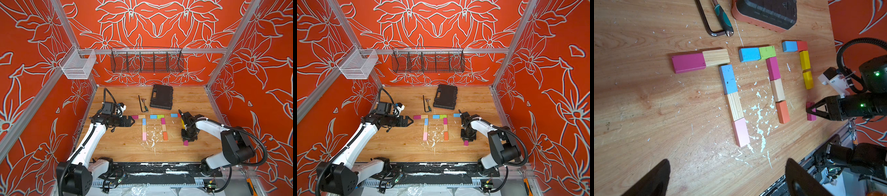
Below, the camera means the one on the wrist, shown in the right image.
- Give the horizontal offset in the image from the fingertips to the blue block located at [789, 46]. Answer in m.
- Right: 0.199 meters
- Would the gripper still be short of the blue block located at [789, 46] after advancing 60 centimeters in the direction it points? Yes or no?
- No
